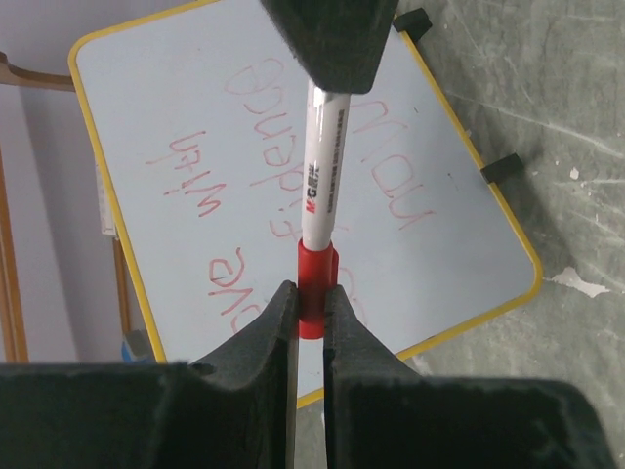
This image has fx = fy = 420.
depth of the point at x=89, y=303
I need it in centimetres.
64.0

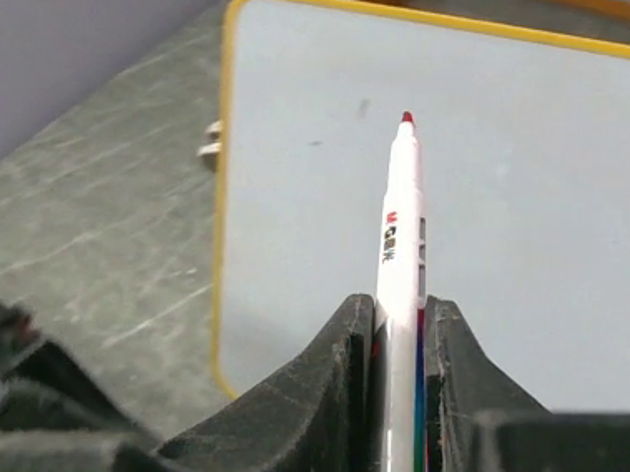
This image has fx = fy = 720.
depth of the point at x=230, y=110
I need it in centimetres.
46.2

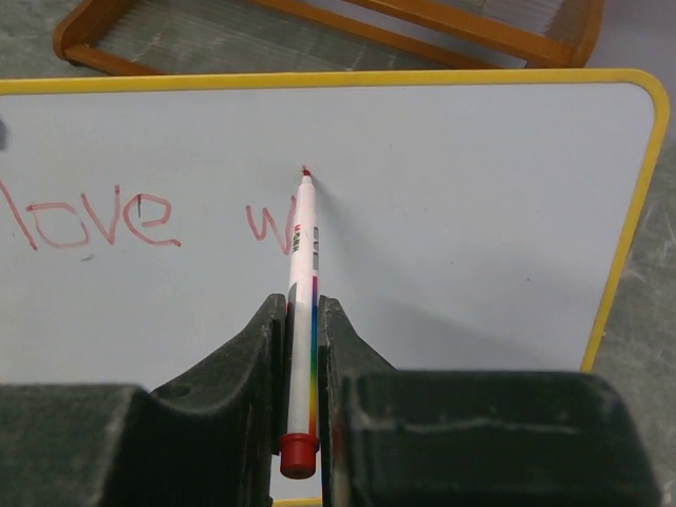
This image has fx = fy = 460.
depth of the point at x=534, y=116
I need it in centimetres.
20.9

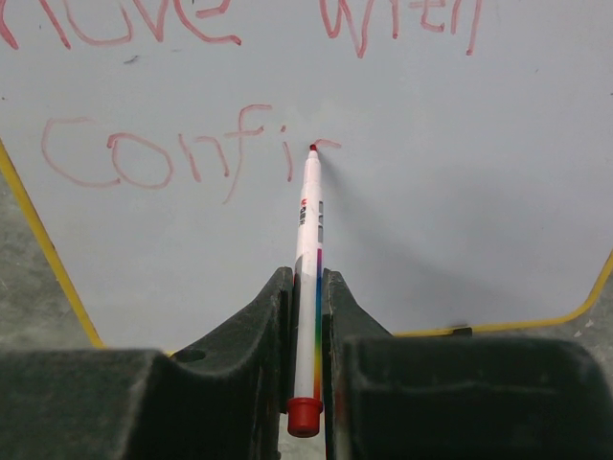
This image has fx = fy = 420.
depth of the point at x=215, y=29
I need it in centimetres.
17.2

